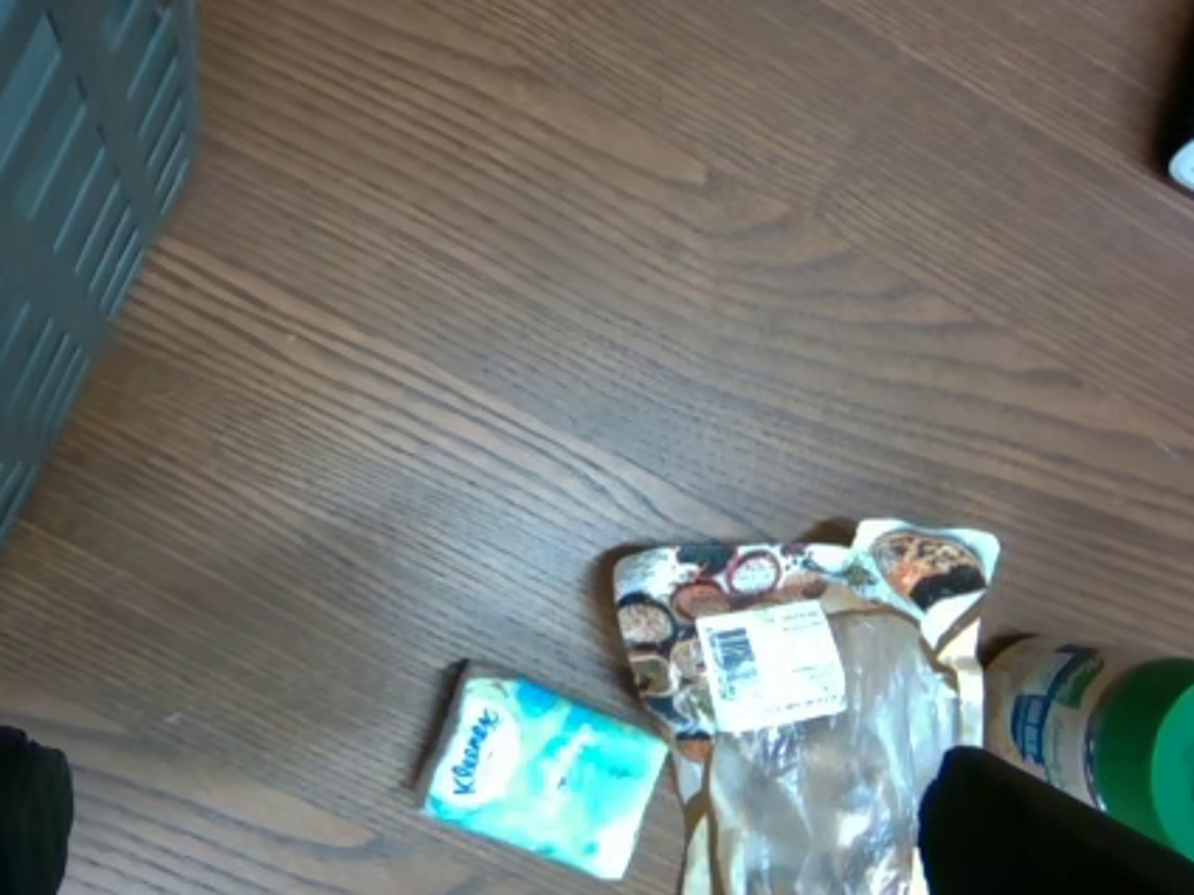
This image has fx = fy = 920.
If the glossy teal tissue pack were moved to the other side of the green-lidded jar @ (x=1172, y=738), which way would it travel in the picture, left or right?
Right
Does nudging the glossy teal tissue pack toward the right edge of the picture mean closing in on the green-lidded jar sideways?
Yes
